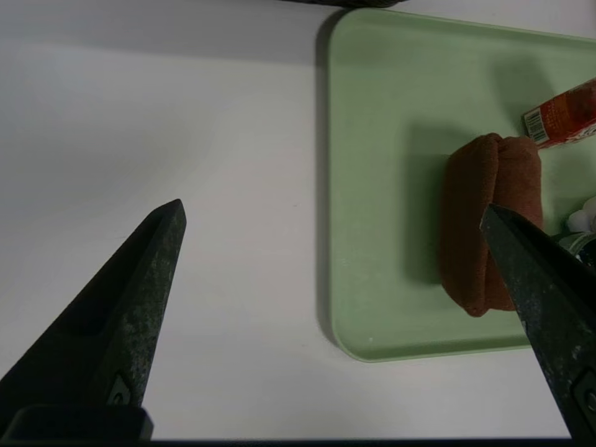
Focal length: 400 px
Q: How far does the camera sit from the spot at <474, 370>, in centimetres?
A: 33.0 centimetres or so.
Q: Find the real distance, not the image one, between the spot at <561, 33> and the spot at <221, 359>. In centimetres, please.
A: I get 40.9 centimetres.
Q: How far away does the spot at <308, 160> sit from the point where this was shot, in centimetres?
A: I'd estimate 30.5 centimetres.
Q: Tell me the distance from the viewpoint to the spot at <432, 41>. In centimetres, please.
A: Its depth is about 33.1 centimetres.
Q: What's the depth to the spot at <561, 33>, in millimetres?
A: 362 millimetres from the camera.
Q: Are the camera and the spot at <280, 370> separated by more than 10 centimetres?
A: yes
